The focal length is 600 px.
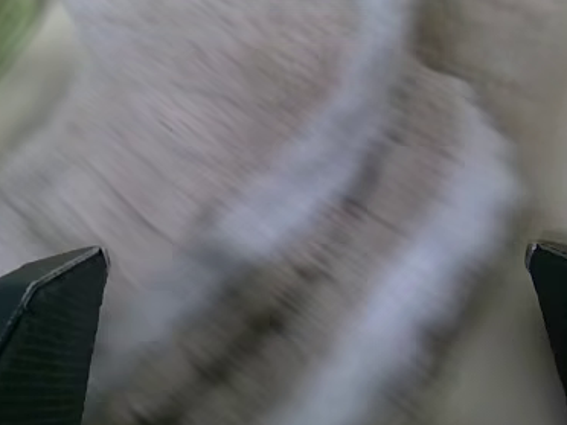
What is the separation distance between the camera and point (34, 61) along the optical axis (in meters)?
0.296

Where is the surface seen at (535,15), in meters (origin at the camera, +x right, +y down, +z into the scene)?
(0.044, -0.035, 0.107)

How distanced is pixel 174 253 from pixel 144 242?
1.1 cm

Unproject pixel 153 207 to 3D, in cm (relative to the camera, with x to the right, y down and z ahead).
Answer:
(-2.7, -0.1, 12.5)

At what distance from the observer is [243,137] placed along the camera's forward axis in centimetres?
11.7

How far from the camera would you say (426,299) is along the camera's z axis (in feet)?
0.300

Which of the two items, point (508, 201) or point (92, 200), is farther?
point (92, 200)

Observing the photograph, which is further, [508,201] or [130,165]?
[130,165]

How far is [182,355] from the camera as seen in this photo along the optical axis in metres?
0.109

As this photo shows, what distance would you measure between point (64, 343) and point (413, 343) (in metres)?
0.050

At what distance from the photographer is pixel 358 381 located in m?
0.090

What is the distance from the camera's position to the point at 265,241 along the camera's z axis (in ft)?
0.337

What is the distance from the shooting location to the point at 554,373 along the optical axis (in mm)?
89

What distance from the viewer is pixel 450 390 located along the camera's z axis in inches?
3.59

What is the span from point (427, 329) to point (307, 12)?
0.061 meters

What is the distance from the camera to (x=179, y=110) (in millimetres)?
131

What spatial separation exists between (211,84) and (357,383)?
0.224ft

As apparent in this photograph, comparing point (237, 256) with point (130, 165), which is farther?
point (130, 165)

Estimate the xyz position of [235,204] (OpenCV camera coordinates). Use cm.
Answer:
(-0.8, -0.1, 10.7)

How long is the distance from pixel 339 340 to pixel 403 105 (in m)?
0.039
